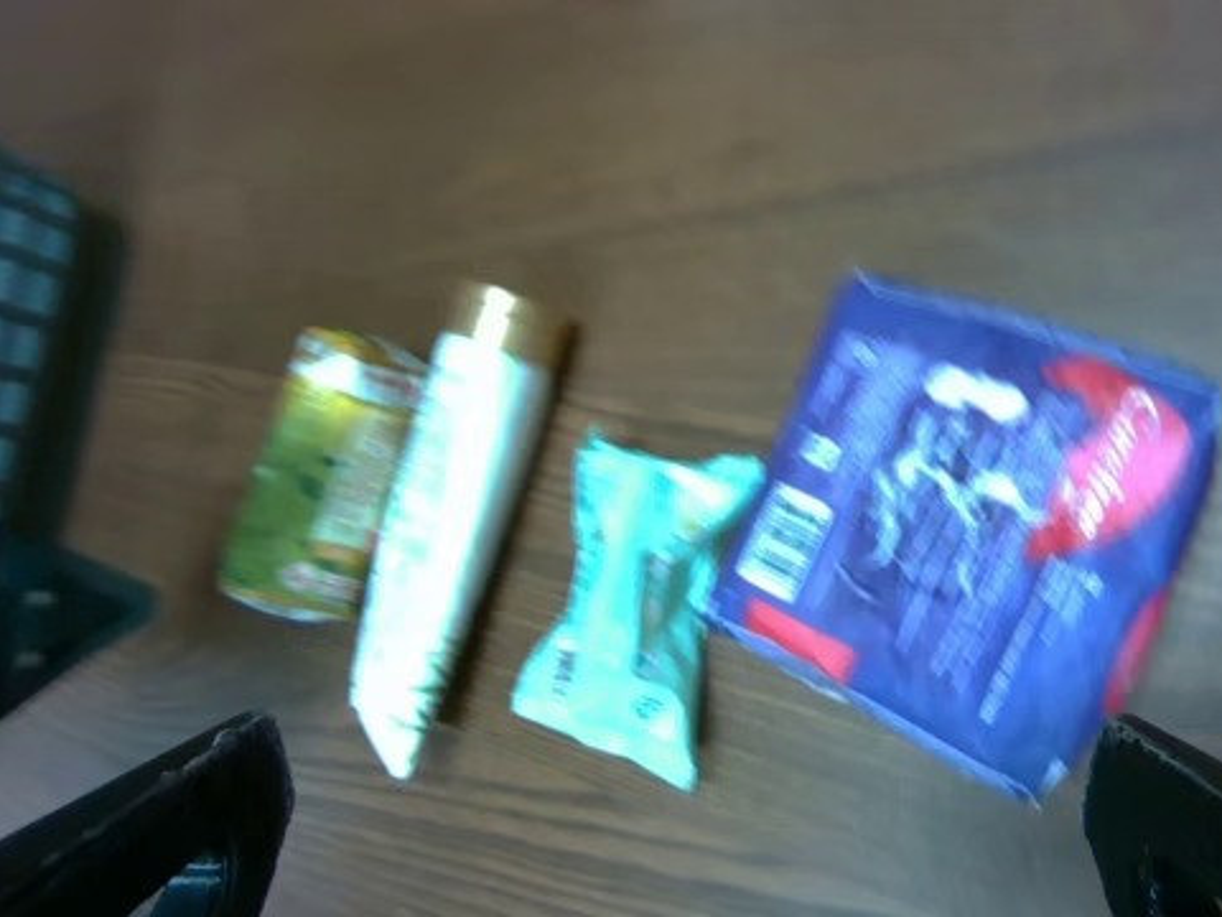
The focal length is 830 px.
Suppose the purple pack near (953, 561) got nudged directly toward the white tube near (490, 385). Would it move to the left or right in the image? left
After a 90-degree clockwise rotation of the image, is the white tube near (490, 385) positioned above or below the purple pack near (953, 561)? above
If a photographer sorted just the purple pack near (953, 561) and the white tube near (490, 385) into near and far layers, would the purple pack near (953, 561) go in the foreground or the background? the foreground
